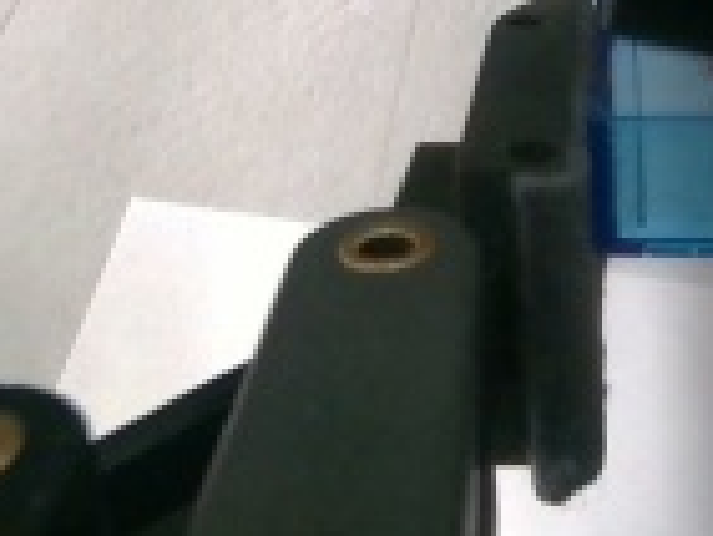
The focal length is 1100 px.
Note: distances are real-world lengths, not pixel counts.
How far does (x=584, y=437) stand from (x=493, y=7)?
21.9 cm

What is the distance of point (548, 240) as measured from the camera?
83 millimetres

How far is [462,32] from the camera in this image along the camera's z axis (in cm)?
28.6

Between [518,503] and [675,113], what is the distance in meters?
0.14

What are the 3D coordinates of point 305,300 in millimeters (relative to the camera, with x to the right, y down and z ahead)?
(-3, 2, 77)

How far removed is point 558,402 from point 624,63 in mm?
30

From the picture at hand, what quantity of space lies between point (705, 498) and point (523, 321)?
14.5cm

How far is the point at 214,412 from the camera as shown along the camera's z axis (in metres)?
0.08

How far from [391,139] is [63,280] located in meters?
0.08

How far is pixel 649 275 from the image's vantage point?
0.24 meters

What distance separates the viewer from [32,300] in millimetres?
238

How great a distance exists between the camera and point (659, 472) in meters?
0.22

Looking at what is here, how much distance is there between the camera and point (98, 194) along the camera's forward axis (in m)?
0.25

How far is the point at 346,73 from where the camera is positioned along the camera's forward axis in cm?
27.6

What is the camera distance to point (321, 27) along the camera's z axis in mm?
285

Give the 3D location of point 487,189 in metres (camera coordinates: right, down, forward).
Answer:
(0.010, -0.006, 0.085)

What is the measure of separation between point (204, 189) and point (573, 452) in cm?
17.3

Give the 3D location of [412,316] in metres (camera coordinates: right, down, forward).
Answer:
(0.004, 0.003, 0.074)
